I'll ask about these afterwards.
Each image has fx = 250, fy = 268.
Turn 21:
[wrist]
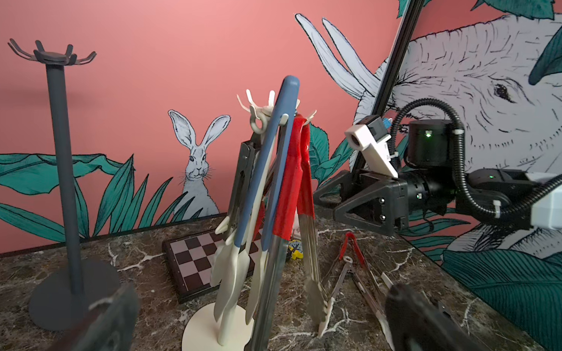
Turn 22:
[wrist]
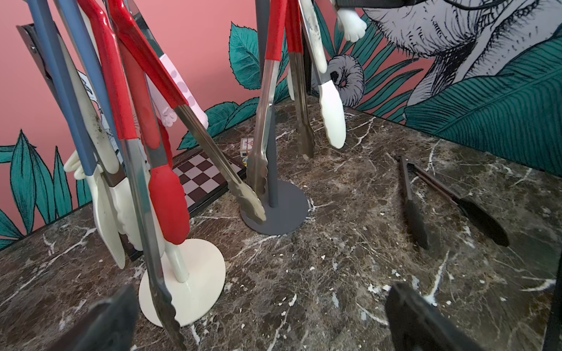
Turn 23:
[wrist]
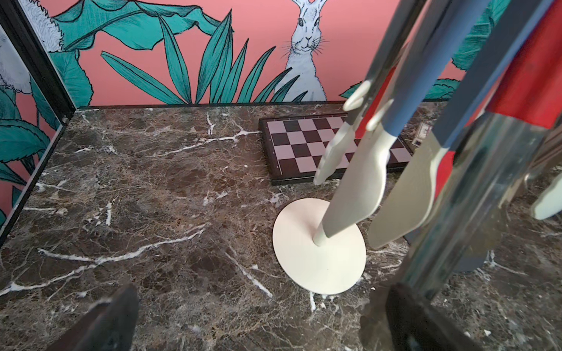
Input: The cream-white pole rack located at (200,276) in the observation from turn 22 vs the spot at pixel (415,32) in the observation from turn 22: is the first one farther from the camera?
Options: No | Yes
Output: No
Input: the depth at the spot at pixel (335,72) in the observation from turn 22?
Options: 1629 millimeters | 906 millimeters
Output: 906 millimeters
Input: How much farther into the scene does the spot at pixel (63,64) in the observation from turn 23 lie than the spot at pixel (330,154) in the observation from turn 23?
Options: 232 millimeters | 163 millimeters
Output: 232 millimeters
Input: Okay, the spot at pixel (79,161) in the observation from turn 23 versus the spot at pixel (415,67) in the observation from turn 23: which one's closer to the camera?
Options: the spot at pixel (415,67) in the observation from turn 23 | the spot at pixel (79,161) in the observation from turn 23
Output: the spot at pixel (415,67) in the observation from turn 23
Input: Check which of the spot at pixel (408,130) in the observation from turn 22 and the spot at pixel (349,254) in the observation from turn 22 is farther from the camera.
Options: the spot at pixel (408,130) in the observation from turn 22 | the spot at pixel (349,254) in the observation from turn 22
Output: the spot at pixel (408,130) in the observation from turn 22
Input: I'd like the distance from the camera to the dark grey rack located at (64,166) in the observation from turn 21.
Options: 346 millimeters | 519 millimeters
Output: 346 millimeters
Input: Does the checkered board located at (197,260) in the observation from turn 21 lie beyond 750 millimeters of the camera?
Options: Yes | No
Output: No
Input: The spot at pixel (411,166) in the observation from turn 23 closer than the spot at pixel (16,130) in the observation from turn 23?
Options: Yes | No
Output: Yes
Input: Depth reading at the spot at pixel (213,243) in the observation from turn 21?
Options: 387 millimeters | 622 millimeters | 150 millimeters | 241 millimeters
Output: 622 millimeters
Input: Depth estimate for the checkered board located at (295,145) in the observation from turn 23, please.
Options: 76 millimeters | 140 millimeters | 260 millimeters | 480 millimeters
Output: 480 millimeters
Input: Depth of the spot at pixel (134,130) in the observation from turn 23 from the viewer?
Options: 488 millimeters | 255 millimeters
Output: 488 millimeters
